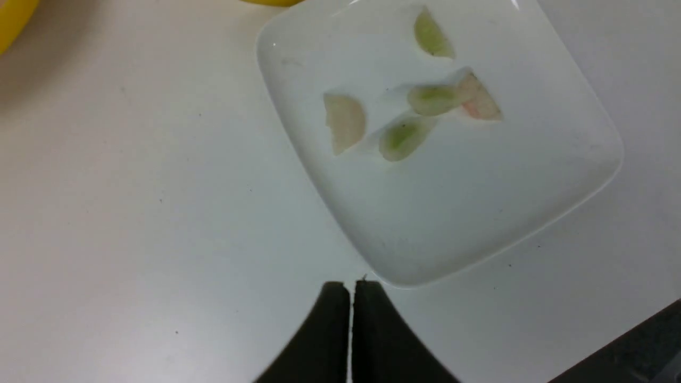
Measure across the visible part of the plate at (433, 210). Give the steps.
True size: about 23.5 cm
Edge pixels: (312, 179), (557, 36)
Size in pixels = sqrt((557 - 312)^2 + (179 - 36)^2) = 284 px
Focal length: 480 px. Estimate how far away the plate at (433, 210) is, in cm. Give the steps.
Distance from the camera = focal length * true size / size in pixels = 480 * 23.5 / 284 = 39.7 cm
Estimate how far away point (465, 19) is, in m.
0.403
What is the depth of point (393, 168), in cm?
37.1
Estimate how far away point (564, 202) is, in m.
0.380
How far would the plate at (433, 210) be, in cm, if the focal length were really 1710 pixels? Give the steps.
Distance from the camera = focal length * true size / size in pixels = 1710 * 23.5 / 284 = 141.5 cm
